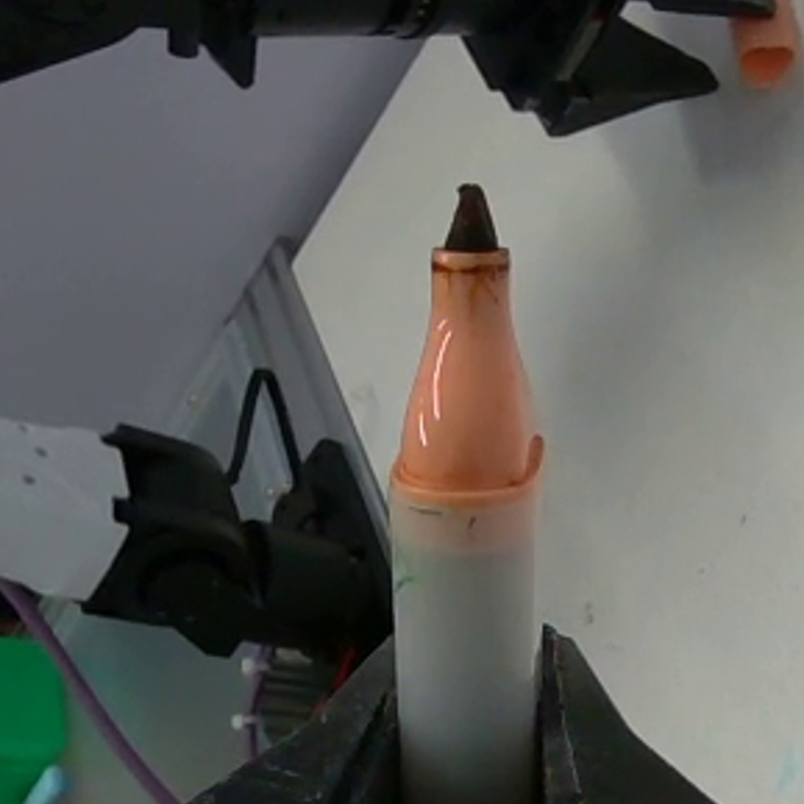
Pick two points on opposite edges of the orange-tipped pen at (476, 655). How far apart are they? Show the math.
True span ≈ 1.4 cm
Edges: (396, 654), (538, 656)
Span in the image = √((538 − 396)² + (656 − 654)²) = 142 px
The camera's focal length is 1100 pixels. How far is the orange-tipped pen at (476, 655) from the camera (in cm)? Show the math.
Depth = focal length × true span ÷ span in the image = 1100 × 1.4 ÷ 142 = 10.8 cm
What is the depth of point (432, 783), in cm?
9.3
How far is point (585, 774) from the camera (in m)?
0.094
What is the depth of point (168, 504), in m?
0.483
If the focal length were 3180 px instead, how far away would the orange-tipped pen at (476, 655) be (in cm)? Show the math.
Depth = focal length × true span ÷ span in the image = 3180 × 1.4 ÷ 142 = 31.4 cm
